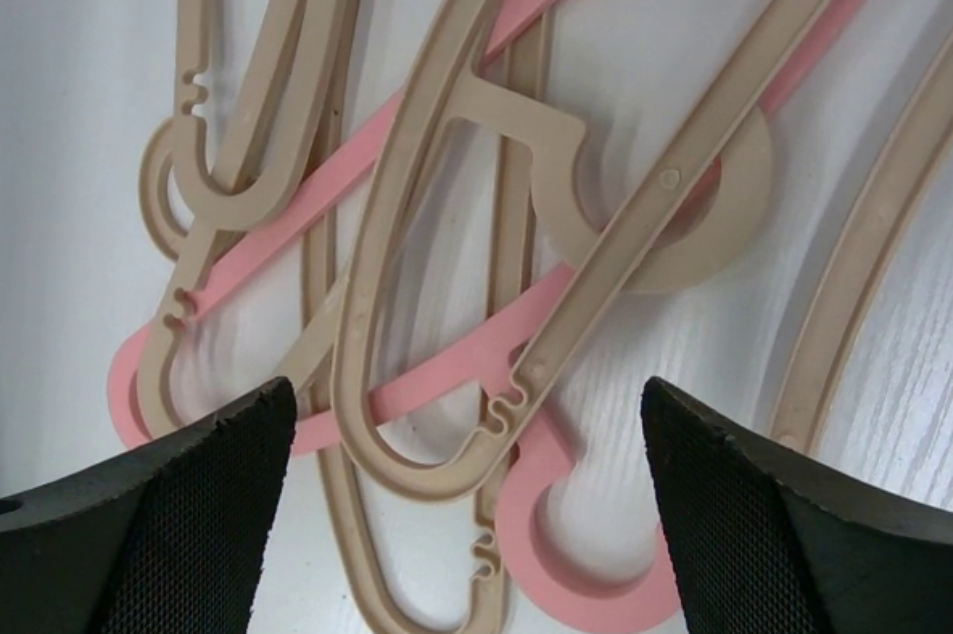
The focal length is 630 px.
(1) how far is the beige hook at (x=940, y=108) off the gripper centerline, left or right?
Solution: Looks like 13.9 centimetres right.
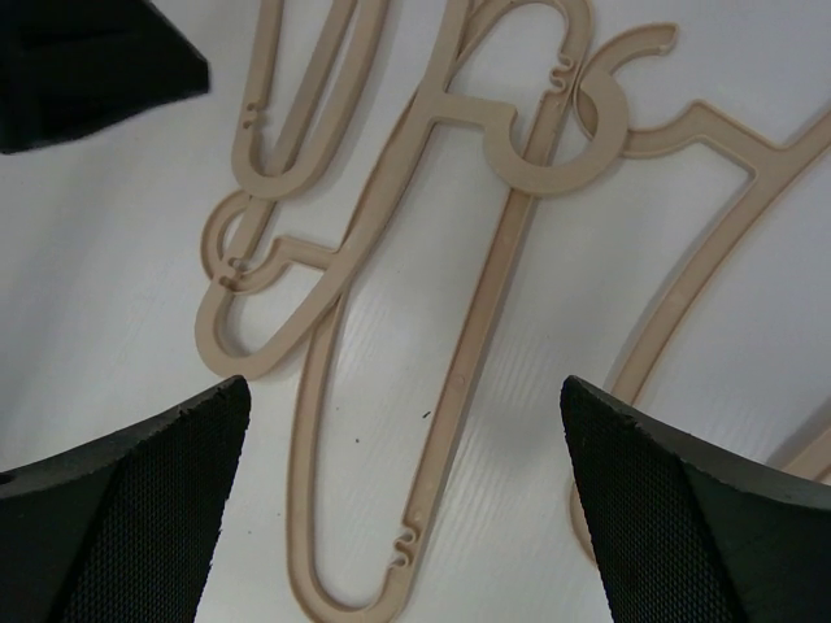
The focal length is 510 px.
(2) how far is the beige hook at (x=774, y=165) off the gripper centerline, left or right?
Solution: Looks like 18.8 centimetres right.
